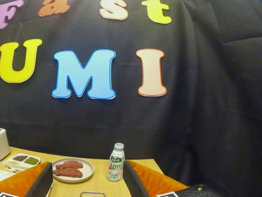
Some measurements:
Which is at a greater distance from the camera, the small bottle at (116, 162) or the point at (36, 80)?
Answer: the point at (36, 80)
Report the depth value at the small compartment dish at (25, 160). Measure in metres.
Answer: approx. 0.494 m
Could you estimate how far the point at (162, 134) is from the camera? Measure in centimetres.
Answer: approx. 79.7 cm
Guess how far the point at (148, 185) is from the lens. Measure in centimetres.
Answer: approx. 9.7 cm
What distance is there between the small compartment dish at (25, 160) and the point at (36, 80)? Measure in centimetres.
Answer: approx. 48.2 cm
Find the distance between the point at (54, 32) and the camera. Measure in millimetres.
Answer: approx. 671 mm
